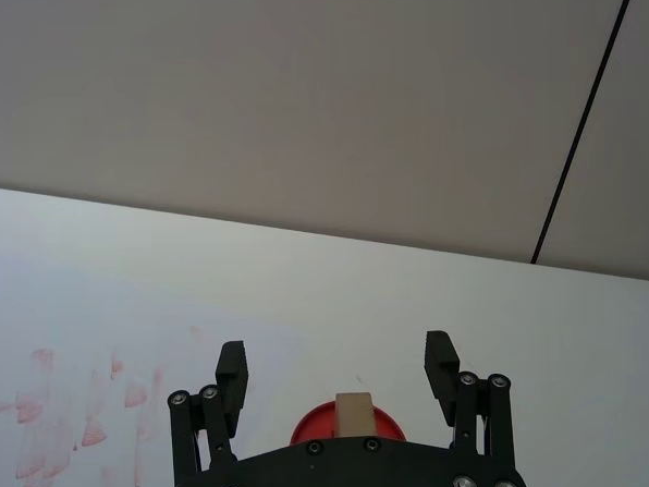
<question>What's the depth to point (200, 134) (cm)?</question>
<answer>The camera is 41.5cm from point (200, 134).</answer>
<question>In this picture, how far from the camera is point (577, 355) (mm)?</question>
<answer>Roughly 313mm from the viewpoint.</answer>
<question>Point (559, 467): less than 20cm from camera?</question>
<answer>No.</answer>
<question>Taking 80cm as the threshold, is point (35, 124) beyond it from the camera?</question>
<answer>No.</answer>
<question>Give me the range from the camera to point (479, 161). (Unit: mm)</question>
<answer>Somewhere near 380mm.</answer>
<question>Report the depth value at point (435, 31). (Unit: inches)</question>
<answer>It's 13.4in away.</answer>
